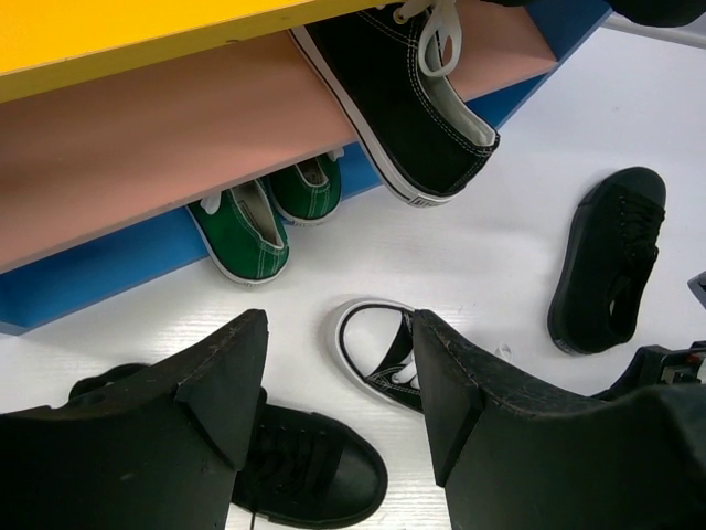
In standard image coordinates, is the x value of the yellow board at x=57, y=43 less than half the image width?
Yes

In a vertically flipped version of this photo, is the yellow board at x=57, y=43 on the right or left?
Left

